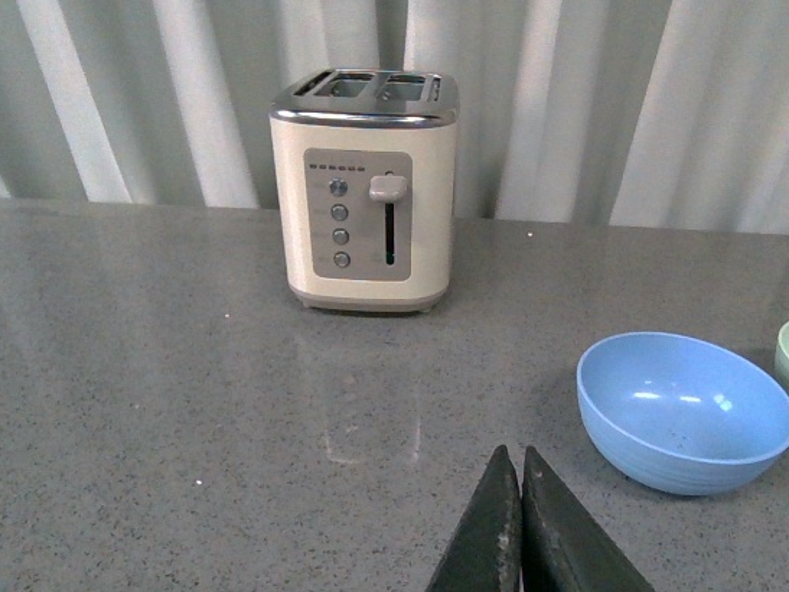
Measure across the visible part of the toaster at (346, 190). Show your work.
Actual size ≈ 14.0 cm
Edges: (279, 190), (452, 190)
Size in pixels = 452 − 279 = 173 px
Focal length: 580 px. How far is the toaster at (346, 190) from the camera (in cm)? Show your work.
Distance from the camera = focal length × actual size ÷ size in pixels = 580 × 14.0 ÷ 173 = 46.9 cm
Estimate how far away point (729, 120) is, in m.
0.70
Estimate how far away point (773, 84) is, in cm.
68.4
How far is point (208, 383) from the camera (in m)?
0.43
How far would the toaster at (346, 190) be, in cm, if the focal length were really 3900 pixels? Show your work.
Distance from the camera = focal length × actual size ÷ size in pixels = 3900 × 14.0 ÷ 173 = 315.6 cm
